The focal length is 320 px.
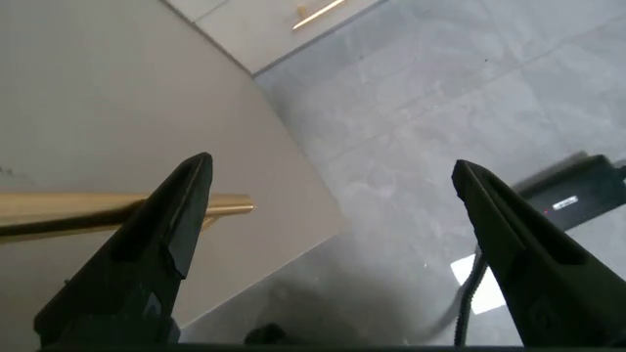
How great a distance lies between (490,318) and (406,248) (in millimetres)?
208

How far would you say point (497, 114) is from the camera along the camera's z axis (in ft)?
2.13

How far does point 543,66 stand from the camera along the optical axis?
0.64 m

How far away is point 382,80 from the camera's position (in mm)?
704

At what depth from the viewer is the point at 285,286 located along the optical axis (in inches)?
29.11

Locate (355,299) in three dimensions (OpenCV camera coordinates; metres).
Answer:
(0.096, 0.272, 0.702)

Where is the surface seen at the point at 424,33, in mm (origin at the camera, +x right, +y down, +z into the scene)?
(240, -304, 682)

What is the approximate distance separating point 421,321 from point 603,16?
705 mm

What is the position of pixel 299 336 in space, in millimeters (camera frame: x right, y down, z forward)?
(-27, 369, 731)

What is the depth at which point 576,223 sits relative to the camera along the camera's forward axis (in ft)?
1.84

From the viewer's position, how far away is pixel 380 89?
706mm

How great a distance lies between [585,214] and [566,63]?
0.988ft

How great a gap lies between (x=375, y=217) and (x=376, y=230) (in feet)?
0.09

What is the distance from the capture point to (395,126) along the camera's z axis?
27.60 inches

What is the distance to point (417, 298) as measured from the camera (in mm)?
675

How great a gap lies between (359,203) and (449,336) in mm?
331

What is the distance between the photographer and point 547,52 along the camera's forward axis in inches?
25.08

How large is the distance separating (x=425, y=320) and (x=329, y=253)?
0.804 ft
